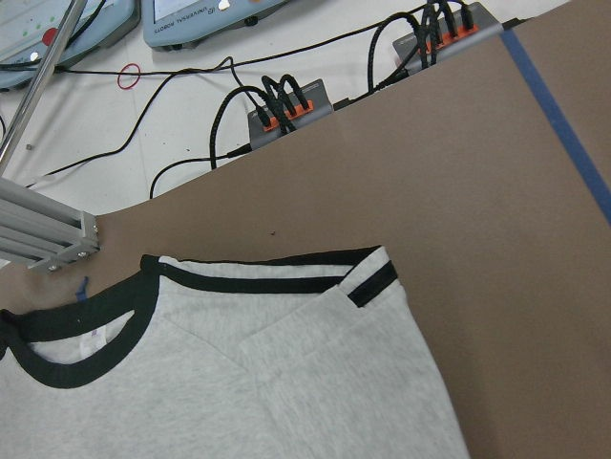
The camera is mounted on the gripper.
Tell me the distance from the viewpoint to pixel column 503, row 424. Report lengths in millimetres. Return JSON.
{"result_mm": 257}
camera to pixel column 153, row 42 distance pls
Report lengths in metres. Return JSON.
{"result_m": 0.579}
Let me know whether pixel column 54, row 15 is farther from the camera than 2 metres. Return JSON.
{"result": false}
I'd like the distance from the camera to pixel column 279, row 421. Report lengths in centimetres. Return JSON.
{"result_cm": 29.7}
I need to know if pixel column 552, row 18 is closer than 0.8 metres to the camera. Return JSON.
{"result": true}
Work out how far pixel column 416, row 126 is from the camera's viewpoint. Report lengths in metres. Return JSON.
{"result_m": 0.334}
